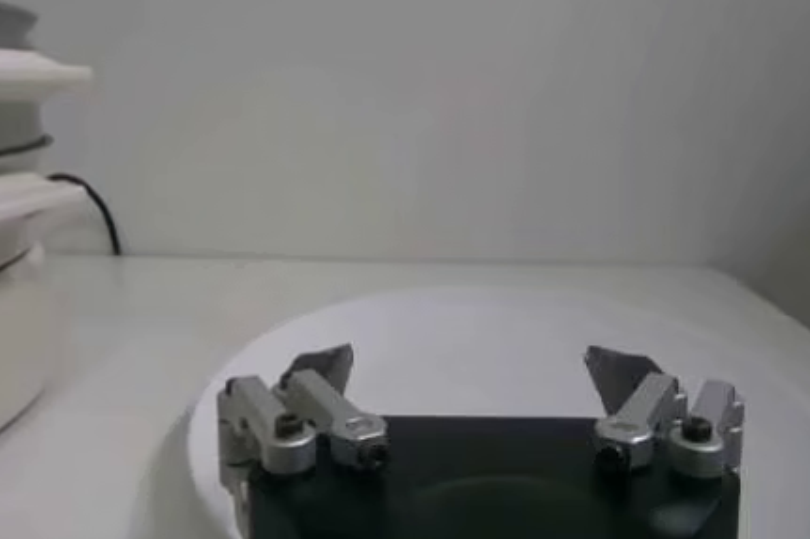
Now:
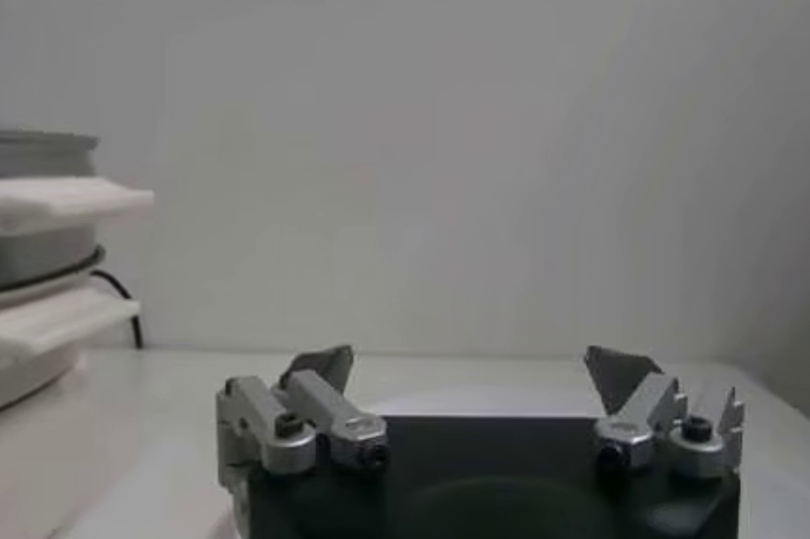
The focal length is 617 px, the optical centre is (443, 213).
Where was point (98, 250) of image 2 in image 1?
[45, 137]
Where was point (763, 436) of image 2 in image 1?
[746, 335]
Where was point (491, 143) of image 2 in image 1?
[475, 39]
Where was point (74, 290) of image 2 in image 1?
[13, 173]
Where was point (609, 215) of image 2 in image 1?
[599, 115]
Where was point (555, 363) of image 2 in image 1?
[545, 271]
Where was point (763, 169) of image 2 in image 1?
[762, 67]
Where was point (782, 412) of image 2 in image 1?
[767, 313]
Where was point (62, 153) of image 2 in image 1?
out of view
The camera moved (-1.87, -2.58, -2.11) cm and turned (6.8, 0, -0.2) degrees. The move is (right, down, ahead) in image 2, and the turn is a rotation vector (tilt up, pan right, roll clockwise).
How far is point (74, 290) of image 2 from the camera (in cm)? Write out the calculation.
Match in image 1: (13, 173)
Lens distortion: small
Corrected for the turn = (13, 173) rotated by (-6.8, 0, 0.2) degrees = (13, 245)
Parallax in x = 13 - 74 = -61 px
Pixels from centre = 13 - 443 = -430 px
Depth = (focal length * move right - pixels from centre * move ahead) / parallax = (617 * (-1.87) - (-430) * (-2.11)) / (-61) = (-1153.79 - 907.3) / (-61) = -2061.09 / (-61) = 33.8 cm
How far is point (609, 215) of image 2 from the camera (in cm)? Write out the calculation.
Match in image 1: (599, 115)
Lens distortion: small
Corrected for the turn = (599, 115) rotated by (-6.8, 0, 0.2) degrees = (597, 190)
Parallax in y = 190 - 215 = -25 px
Pixels from centre = 190 - 213 = -23 px
Depth = (focal length * move down - pixels from centre * move ahead) / parallax = (617 * (-2.58) - (-23) * (-2.11)) / (-25) = (-1591.86 - 48.53) / (-25) = -1640.39 / (-25) = 65.6 cm
